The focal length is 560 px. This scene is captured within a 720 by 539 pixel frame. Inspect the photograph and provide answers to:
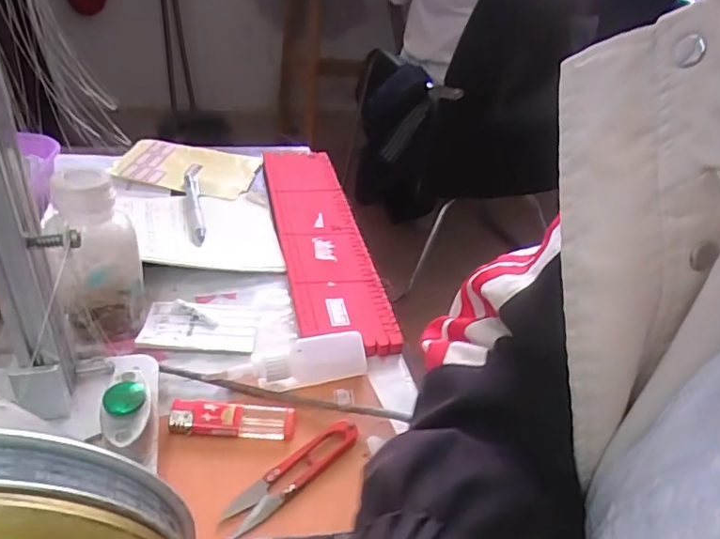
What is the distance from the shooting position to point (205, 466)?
0.357 metres

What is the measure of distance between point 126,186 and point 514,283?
1.474ft

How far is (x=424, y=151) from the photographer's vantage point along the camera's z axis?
1.235 meters

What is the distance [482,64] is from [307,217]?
0.691 m

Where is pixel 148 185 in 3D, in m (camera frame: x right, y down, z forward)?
(-0.227, -0.090, 0.607)

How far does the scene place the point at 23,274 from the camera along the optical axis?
302 millimetres

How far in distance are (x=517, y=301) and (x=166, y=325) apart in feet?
0.963

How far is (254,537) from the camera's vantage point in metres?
0.325

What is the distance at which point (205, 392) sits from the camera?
16.08 inches

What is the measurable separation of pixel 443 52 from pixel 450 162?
26.8 centimetres

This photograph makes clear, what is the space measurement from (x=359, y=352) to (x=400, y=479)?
19.3 cm

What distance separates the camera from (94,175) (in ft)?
1.313

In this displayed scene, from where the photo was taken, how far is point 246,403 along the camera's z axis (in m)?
0.399

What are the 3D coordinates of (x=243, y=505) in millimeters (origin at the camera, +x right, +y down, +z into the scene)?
(-70, 142, 341)

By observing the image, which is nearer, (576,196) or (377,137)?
(576,196)

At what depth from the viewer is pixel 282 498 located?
346 mm

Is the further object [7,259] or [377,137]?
[377,137]

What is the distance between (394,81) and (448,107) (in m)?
0.125

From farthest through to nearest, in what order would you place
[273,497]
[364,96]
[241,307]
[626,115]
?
[364,96] → [241,307] → [273,497] → [626,115]

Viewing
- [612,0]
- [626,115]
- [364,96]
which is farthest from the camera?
[364,96]

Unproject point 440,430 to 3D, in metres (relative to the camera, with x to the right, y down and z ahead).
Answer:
(0.037, 0.074, 0.257)

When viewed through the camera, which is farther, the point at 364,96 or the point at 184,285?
the point at 364,96

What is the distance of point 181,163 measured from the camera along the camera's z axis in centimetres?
65.3
